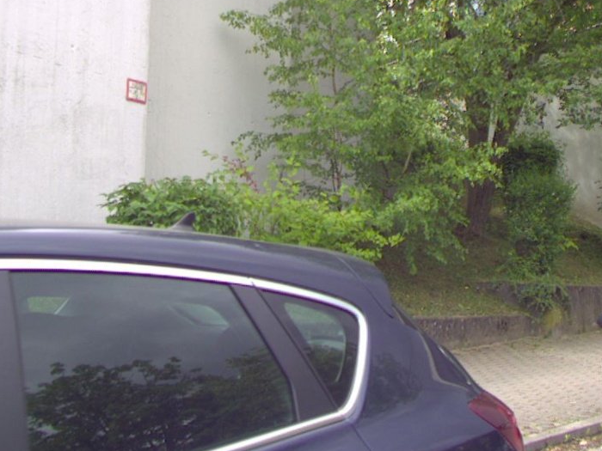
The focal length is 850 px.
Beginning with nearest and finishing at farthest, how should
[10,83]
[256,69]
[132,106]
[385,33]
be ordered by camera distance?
[10,83] → [132,106] → [385,33] → [256,69]

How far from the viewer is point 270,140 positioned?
38.3 feet

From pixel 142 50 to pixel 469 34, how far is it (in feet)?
13.6

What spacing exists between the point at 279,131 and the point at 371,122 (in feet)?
5.24

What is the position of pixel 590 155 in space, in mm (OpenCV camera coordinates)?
(6142, -1451, 18822)

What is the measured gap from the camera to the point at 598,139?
1903 centimetres

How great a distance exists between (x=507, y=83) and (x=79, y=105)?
5.51 meters

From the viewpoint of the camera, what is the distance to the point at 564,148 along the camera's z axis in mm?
16725

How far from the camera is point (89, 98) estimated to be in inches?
312

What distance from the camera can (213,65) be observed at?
433 inches

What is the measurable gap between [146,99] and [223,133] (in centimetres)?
277

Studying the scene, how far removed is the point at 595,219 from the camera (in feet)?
60.2

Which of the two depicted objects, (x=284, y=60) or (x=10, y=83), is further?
(x=284, y=60)

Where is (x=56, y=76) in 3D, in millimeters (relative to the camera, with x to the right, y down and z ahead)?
(-2234, -1303, 7594)

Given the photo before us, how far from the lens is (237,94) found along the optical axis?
11327 millimetres

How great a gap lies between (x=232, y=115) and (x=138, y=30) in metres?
3.06

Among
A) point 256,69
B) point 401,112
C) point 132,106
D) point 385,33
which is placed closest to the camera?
point 132,106

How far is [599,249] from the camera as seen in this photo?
15.8 meters

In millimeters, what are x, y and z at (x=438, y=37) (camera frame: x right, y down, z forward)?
(1706, -2287, 10917)

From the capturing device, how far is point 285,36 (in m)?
10.1

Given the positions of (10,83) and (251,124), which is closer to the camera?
(10,83)

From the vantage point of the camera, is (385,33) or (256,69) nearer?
(385,33)

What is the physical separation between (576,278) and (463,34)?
363 cm
